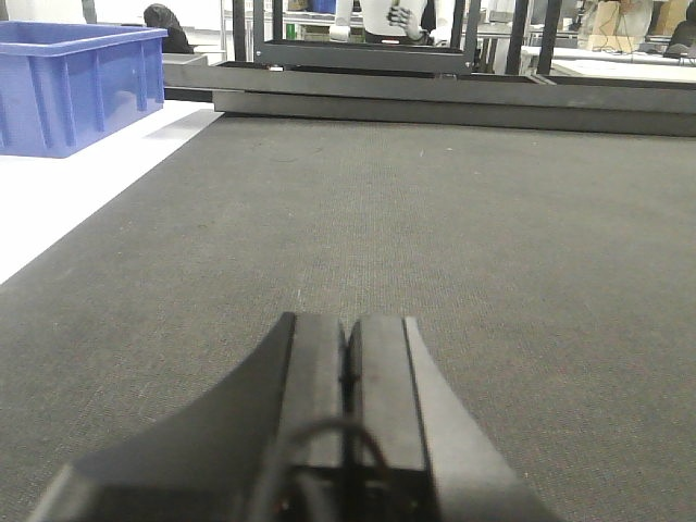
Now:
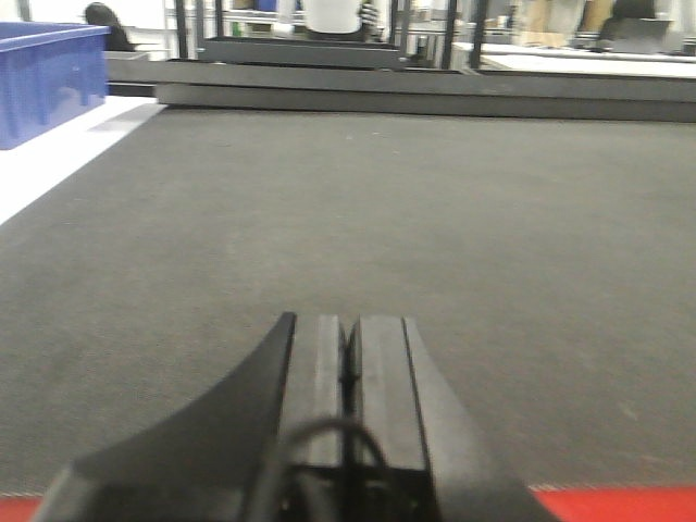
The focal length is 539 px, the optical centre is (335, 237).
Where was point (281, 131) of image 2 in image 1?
[344, 143]
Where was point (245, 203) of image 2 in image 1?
[310, 232]
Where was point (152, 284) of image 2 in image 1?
[209, 337]
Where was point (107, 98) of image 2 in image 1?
[164, 103]
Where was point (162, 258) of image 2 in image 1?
[220, 301]
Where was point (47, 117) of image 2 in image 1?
[103, 124]
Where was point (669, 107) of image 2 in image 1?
out of view
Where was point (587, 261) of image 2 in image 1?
out of view
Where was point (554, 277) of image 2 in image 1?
out of view
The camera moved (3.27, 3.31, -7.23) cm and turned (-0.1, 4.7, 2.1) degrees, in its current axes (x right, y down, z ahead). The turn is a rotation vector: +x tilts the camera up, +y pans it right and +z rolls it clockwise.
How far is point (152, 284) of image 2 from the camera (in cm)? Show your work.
Same point in image 1: (209, 337)
Lens distortion: small
Corrected for the turn = (209, 337) rotated by (0.1, -4.7, -2.1) degrees = (165, 344)
Disparity in y = 344 − 284 = 60 px
Pixels from centre = 344 − 237 = 107 px
Depth = (focal length × move down − pixels from centre × move ahead) / disparity = (539 × 3.31 − 107 × (-7.23)) / 60 = (1784.09 − (-773.61)) / 60 = 2557.7 / 60 = 42.6 cm
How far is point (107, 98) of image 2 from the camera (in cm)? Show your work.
Same point in image 1: (164, 103)
Lens distortion: small
Corrected for the turn = (164, 103) rotated by (0.1, -4.7, -2.1) degrees = (109, 105)
Disparity in y = 105 − 98 = 7 px, too small to triangulate
Depth ≈ 143.8 cm
